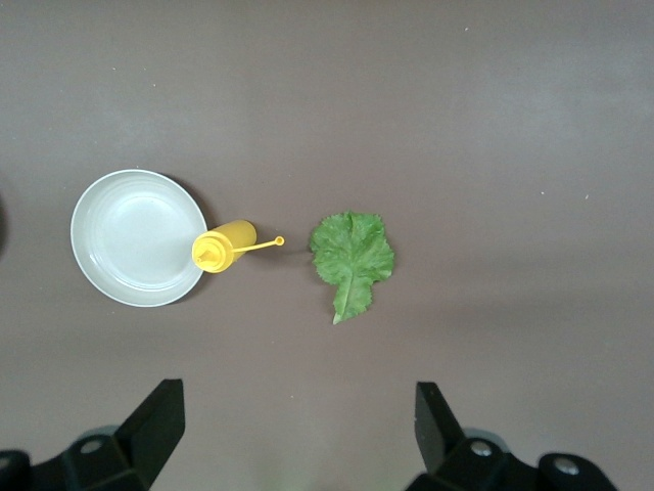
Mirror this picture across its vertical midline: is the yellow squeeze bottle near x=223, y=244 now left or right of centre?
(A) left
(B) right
B
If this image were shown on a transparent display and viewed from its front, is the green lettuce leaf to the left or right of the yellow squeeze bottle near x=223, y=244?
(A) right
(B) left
A
